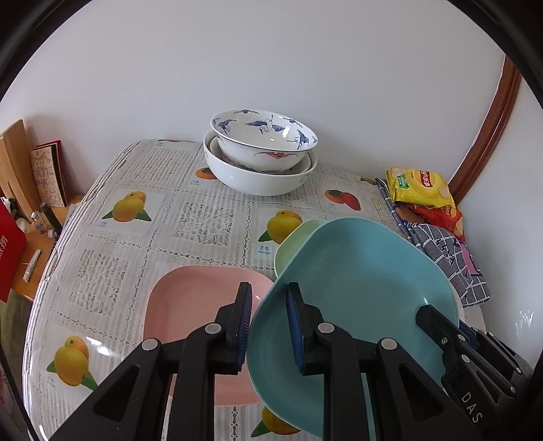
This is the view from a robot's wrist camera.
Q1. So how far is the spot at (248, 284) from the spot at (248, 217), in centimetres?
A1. Roughly 20 centimetres.

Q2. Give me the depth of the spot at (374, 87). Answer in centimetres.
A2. It's roughly 34 centimetres from the lens.

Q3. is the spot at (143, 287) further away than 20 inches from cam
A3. No

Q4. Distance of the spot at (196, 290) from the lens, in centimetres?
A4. 21 centimetres from the camera.

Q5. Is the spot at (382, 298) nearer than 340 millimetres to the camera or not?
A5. Yes

